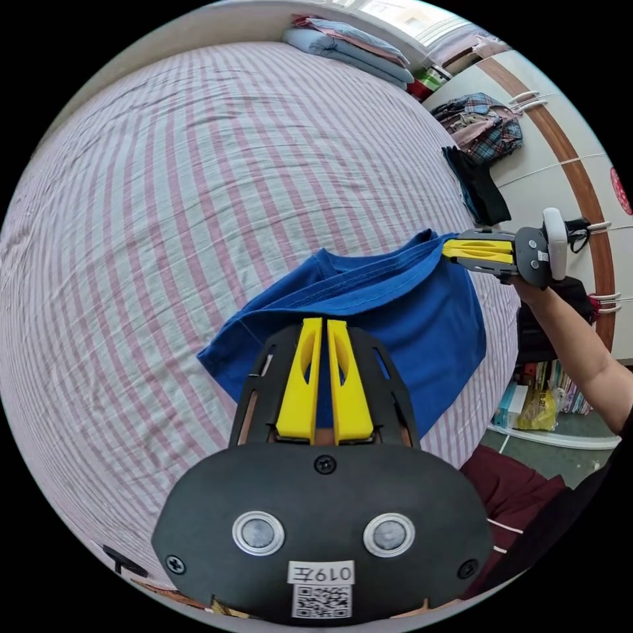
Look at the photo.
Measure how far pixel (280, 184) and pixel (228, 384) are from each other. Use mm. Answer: I'd say 276 mm.
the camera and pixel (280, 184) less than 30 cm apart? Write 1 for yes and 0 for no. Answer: 1
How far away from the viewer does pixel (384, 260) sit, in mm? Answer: Approximately 260 mm.
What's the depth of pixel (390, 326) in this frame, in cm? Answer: 26.7 cm from the camera.
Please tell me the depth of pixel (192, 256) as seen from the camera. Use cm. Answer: The camera is 18.9 cm from pixel (192, 256).
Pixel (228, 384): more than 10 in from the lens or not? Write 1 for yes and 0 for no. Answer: 0
